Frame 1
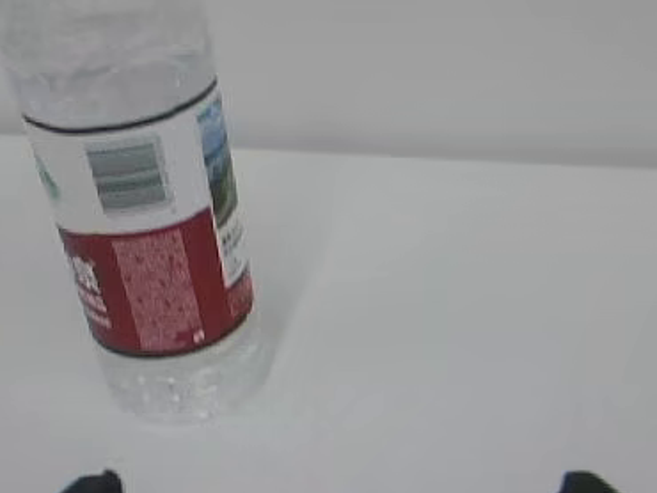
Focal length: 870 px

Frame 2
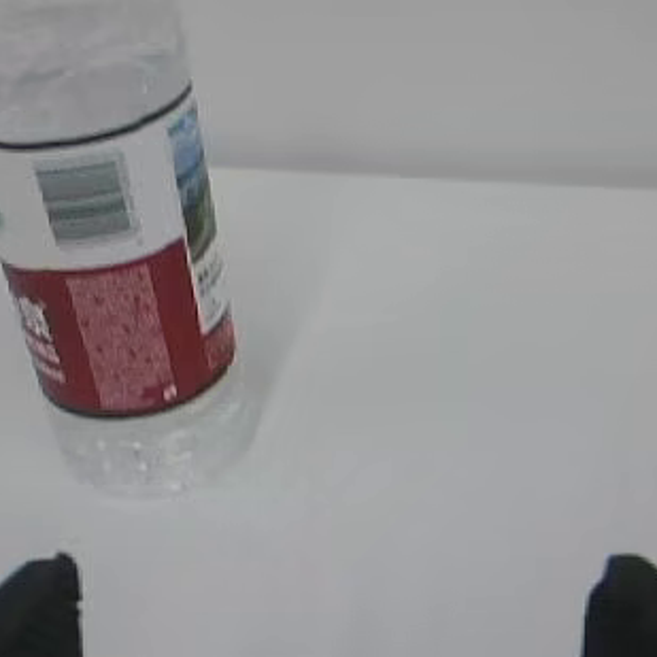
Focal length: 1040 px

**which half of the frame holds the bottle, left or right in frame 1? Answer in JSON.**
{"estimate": "left"}

